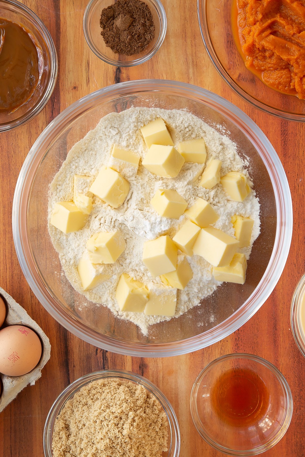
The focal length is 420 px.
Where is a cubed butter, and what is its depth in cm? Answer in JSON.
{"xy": [215, 246], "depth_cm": 33.5}
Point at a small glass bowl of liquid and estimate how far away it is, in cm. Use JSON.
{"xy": [241, 405], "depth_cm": 39.5}
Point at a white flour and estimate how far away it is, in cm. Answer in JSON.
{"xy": [141, 208], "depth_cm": 35.0}
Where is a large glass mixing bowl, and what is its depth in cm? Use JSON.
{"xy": [214, 306], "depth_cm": 38.2}
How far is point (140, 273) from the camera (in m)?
0.36
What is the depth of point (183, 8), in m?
0.38
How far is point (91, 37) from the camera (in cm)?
37.8
